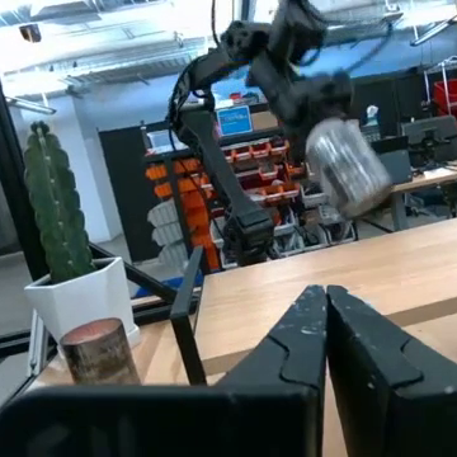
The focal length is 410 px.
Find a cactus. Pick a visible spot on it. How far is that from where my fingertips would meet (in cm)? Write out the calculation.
Where the fingertips would meet: pixel (321, 301), depth ≈ 10.9 cm
Cactus: pixel (48, 177), depth ≈ 60.1 cm
Ahead = object depth - fingertip depth = 60.1 - 10.9 = 49.2 cm
Right of the fingertips ≈ -35.2 cm
Down from the fingertips ≈ -9.8 cm
Straight-line distance = √(ahead² + right² + down²) = √(49.2² + (-35.2)² + (-9.8)²) = 61.3 cm
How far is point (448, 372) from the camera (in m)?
0.062
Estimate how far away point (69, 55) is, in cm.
454.2
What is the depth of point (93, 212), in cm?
499.5
